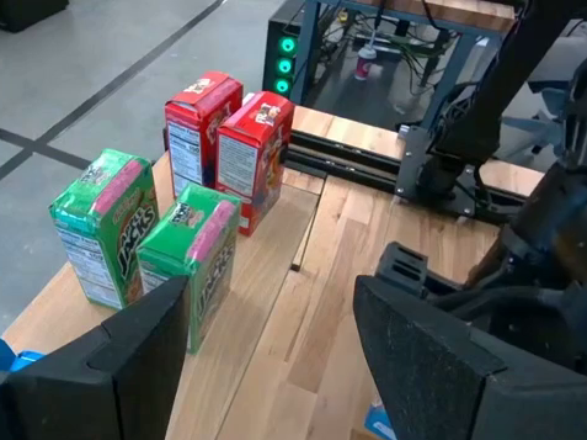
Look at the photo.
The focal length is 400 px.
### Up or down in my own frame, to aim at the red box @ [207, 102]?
Up.

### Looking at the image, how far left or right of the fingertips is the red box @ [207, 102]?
Left by 41 millimeters.

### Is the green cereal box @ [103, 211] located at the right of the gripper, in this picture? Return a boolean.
False

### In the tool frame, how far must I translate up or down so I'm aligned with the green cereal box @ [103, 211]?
Down by 27 millimeters.

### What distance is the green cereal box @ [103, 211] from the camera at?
267 millimeters.

